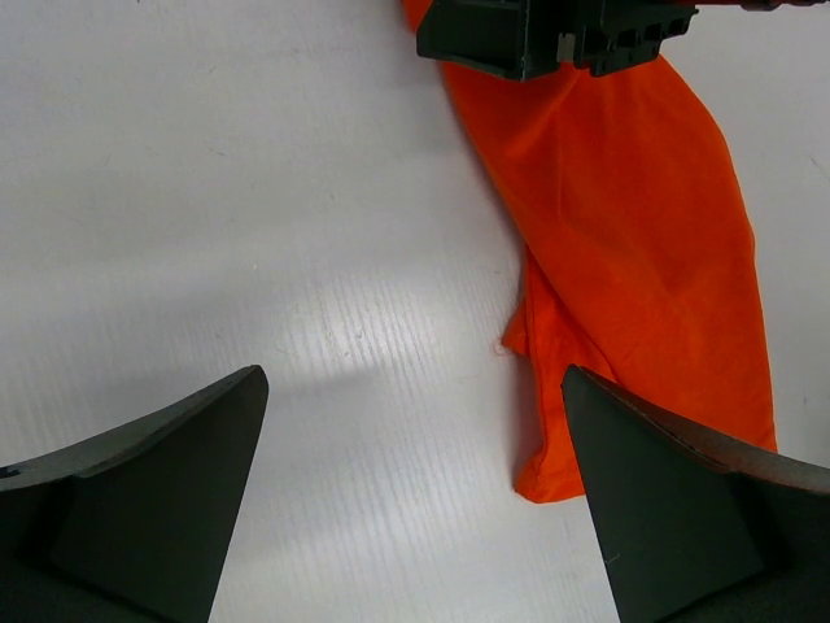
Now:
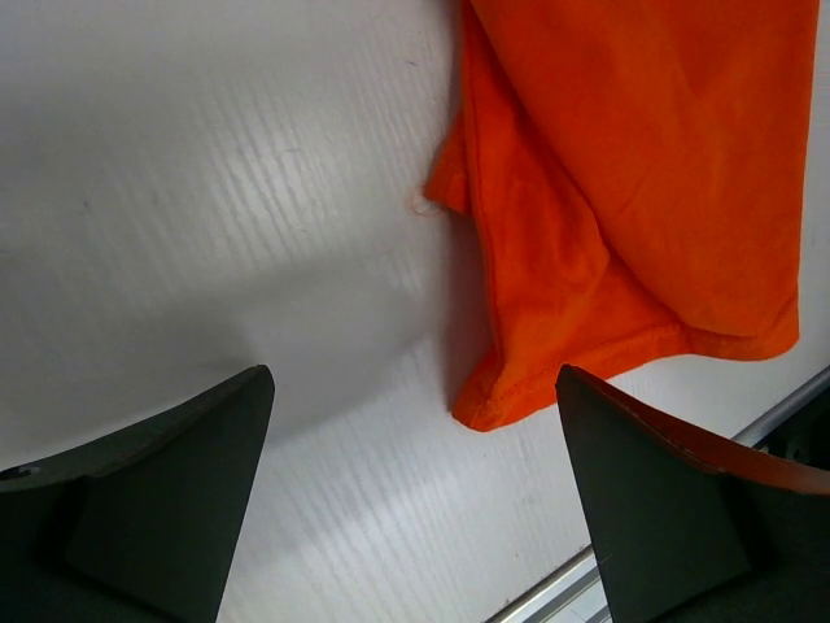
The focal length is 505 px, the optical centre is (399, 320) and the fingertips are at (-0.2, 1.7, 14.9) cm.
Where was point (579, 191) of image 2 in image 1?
[596, 347]
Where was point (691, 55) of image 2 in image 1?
[666, 272]
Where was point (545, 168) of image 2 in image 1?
[574, 332]
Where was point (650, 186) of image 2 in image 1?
[643, 346]
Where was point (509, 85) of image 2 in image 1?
[551, 285]
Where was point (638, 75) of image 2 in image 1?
[628, 283]
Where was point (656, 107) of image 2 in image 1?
[642, 300]
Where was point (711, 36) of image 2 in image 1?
[678, 262]
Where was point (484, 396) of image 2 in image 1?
[536, 473]
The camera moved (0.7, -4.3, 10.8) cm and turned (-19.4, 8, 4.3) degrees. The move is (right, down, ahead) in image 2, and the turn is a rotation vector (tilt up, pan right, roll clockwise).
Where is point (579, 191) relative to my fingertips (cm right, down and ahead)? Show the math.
Match in image 1: (596, 347)
Lens distortion: small
With the camera's turn undone = (596, 347) rotated by (19.4, -8, -4.3) degrees = (520, 162)
Shift in x = 520 − 579 = -59 px
Pixels from centre = 520 − 399 = 121 px
Depth = (focal length × move right − pixels from centre × move ahead) / shift = (505 × 0.7 − 121 × 10.8) / (-59) = (353.5 − 1306.8) / (-59) = -953.3 / (-59) = 16.2 cm
Right of the camera = (x − centre x) × depth / focal length = (579 − 399) × 16.2 / 505 = 5.8 cm
Down from the camera = (y − centre y) × depth / focal length = (191 − 320) × 16.2 / 505 = -4.1 cm
Offset = (right, down, depth) − fingertips = (5.8, -4.1, 16.2) − (-0.2, 1.7, 14.9) = (6.0, -5.8, 1.3) cm
Would closing now pinch that exact spot? no
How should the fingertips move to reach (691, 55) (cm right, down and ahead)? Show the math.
Match in image 1: (666, 272)
Lens distortion: small
With the camera's turn undone = (666, 272) rotated by (19.4, -8, -4.3) degrees = (591, 77)
Shift in x = 591 − 691 = -100 px
Pixels from centre = 591 − 399 = 192 px
Depth = (focal length × move right − pixels from centre × move ahead) / shift = (505 × 0.7 − 192 × 10.8) / (-100) = (353.5 − 2073.6) / (-100) = -1720.1 / (-100) = 17.2 cm
Right of the camera ≈ 10.4 cm
Down from the camera ≈ -9.3 cm
Offset = (right, down, depth) − fingertips = (10.4, -9.3, 17.2) − (-0.2, 1.7, 14.9) = (10.6, -11.0, 2.3) cm
Would closing now pinch that exact spot? no
